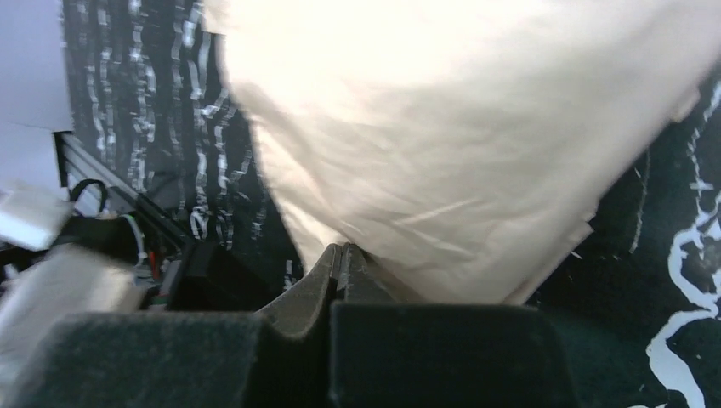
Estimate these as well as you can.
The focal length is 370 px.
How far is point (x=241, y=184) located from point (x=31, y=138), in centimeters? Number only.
51.6
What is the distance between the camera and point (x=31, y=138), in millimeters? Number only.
576
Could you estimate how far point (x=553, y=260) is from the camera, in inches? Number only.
6.0
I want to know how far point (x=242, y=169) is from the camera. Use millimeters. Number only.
293
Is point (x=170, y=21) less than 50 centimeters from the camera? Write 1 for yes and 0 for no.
1
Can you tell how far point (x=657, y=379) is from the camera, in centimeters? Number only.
14.2
